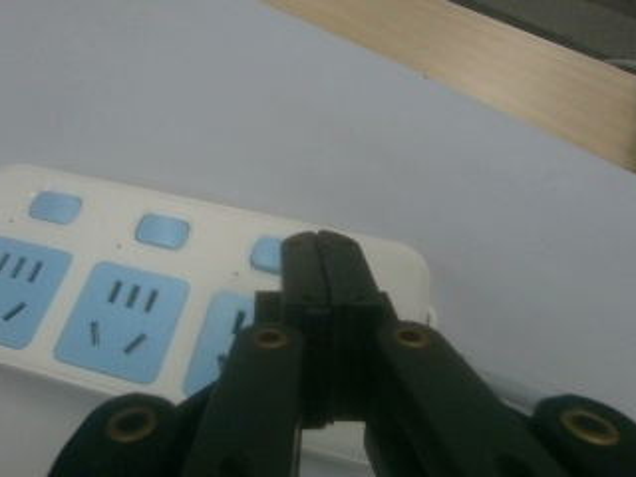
From where the picture was taken, the spot at (x=68, y=297) is about 13.4 centimeters away.
Along the camera's viewing axis, the spot at (x=229, y=227) is 15.0 centimeters out.
Measured in 3D, the distance from the spot at (x=483, y=92) to the spot at (x=68, y=297) is 23.9 centimeters.
The scene depth at the spot at (x=289, y=50) is 23.8 centimeters.
From the look of it, the spot at (x=460, y=201) is 19.9 centimeters from the camera.
The real-world distance between the spot at (x=229, y=227) and the spot at (x=460, y=201) is approximately 10.7 centimeters.
The distance from the camera to the spot at (x=483, y=92) comes out to 25.8 centimeters.
The spot at (x=485, y=424) has a depth from the camera of 5.6 centimeters.
